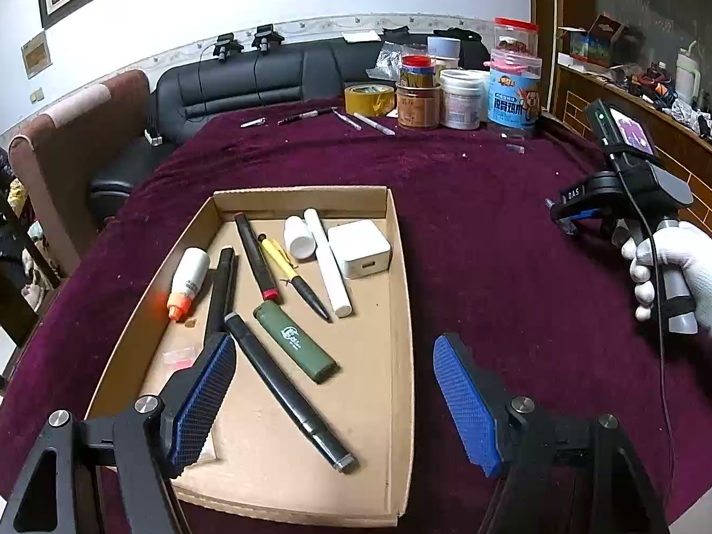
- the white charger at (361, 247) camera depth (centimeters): 28.2
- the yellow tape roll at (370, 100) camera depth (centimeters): 61.3
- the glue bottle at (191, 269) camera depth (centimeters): 27.5
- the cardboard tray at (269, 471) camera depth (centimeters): 16.4
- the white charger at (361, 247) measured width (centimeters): 4.8
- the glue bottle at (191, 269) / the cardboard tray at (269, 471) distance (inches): 7.2
